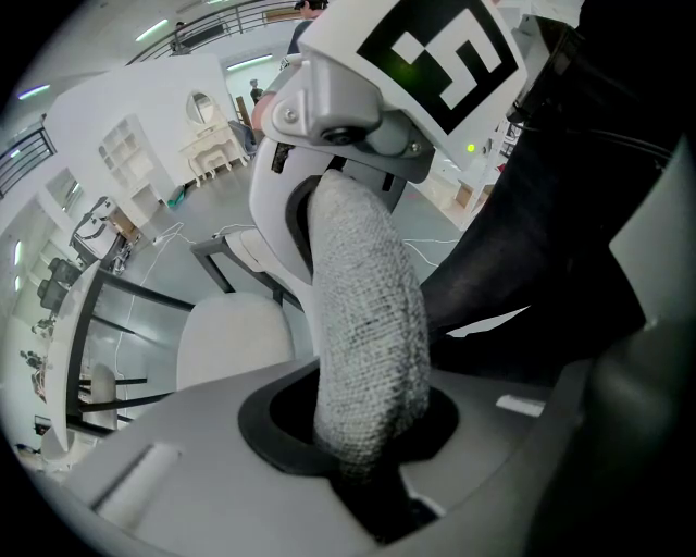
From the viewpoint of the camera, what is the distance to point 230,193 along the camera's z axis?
180.5cm

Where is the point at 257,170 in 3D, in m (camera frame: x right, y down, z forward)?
(-0.052, -0.066, 0.084)

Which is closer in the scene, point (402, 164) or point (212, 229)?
point (402, 164)

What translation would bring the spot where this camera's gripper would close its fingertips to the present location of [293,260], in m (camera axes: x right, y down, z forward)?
(-0.044, -0.065, 0.009)

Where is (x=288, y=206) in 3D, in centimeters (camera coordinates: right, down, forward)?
(-3.5, -4.6, 10.0)

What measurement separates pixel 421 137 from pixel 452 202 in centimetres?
186.5

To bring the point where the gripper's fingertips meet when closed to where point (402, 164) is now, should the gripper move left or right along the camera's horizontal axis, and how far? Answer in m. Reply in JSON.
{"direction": "right", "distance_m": 0.034}

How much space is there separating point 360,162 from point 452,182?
76.68 inches

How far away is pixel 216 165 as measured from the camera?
7.380ft

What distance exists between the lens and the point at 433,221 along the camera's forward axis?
1.223 metres

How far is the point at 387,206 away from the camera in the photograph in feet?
0.365

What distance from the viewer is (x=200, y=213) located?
1.637 m

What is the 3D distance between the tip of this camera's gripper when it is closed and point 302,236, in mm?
89

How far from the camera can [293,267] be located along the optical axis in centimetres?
12.1

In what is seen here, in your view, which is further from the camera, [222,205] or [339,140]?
[222,205]

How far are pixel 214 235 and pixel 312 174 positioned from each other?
1801mm

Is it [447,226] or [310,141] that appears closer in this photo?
[310,141]

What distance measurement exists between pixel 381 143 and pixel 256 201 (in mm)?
86

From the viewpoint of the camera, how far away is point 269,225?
10.4 centimetres

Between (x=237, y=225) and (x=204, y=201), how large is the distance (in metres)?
1.168

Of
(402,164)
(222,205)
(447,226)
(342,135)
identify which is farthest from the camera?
(222,205)

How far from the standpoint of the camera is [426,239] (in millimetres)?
1109

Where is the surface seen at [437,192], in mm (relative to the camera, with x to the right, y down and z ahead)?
(943, -828, 1360)

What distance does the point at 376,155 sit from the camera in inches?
3.50

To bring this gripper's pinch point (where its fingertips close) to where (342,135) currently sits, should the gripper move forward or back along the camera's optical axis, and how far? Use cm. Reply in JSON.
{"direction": "back", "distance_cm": 4.3}

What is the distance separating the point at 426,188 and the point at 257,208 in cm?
183.9

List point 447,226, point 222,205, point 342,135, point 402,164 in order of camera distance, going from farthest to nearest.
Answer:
point 222,205, point 447,226, point 402,164, point 342,135
